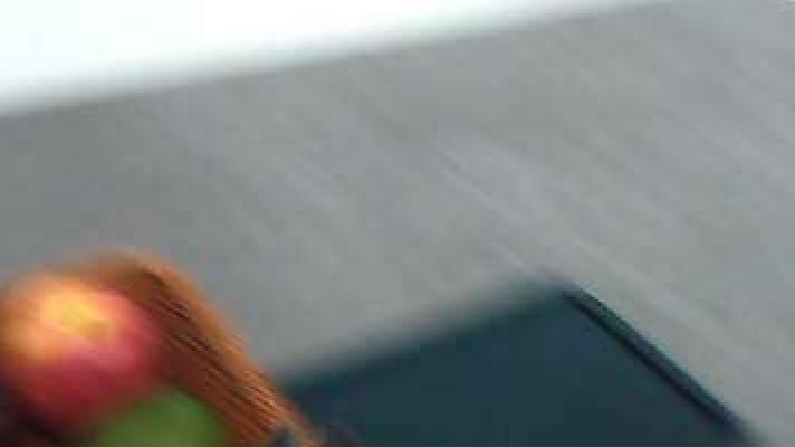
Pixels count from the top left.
To set a sponge in the opposite half of the image from the red apple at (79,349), should the robot put it in the right or left half?
Answer:
right
Suppose a robot must pull the red apple, not push it, so it lines up with the image centre. Which side of the red apple should the gripper hold, right or left?
Answer:
right
